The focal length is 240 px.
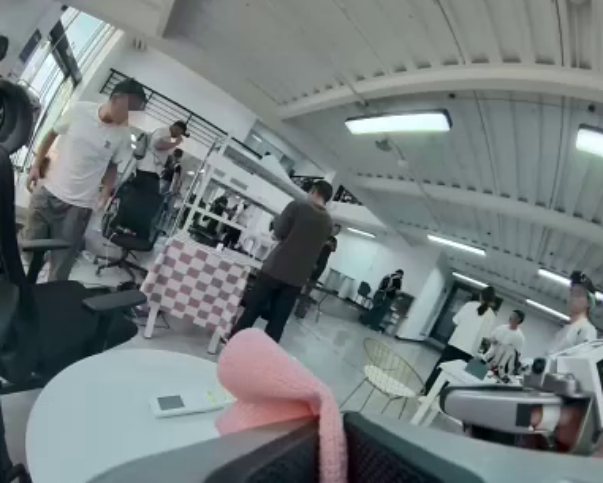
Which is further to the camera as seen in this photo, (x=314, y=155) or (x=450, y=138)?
(x=314, y=155)

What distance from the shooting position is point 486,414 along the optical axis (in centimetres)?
11.7

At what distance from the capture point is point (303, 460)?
66 millimetres

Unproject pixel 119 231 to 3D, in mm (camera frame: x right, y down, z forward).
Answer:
(-2068, -193, 2493)

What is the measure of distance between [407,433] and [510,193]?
11.866ft

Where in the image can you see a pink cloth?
(280, 403)

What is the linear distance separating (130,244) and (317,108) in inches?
106.25

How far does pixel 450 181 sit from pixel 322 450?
3.769 m

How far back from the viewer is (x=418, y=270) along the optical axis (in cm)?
467.4

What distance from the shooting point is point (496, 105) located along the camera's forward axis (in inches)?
64.84

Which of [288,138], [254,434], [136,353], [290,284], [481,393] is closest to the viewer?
[254,434]

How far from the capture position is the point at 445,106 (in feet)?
6.683

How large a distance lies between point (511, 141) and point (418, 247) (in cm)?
322.4

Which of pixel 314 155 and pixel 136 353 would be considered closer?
pixel 136 353

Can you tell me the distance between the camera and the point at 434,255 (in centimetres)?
457.9

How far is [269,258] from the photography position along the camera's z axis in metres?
1.778

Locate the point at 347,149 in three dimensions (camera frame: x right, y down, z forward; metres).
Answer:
(0.711, -1.516, 3.865)

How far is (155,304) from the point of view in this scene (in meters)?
1.586
